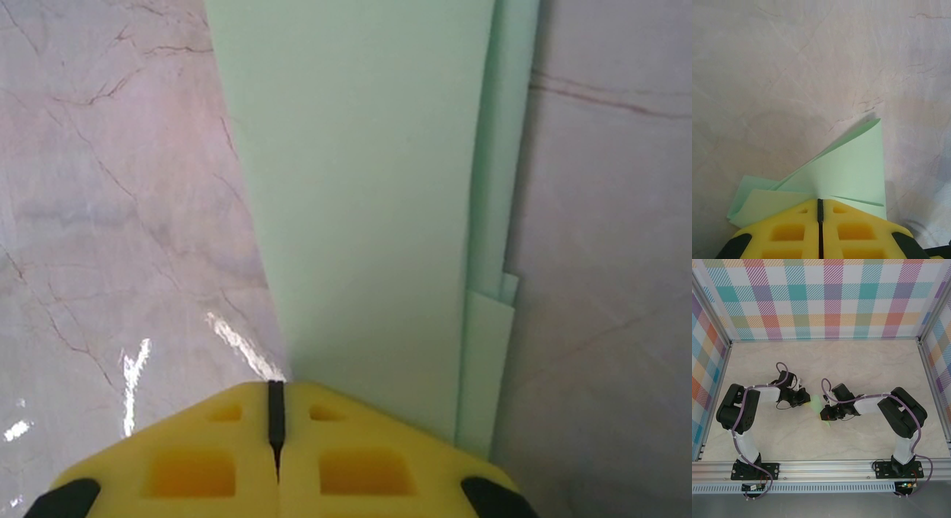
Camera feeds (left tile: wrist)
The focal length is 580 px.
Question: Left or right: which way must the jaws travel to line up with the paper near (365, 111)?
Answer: I'm going with right.

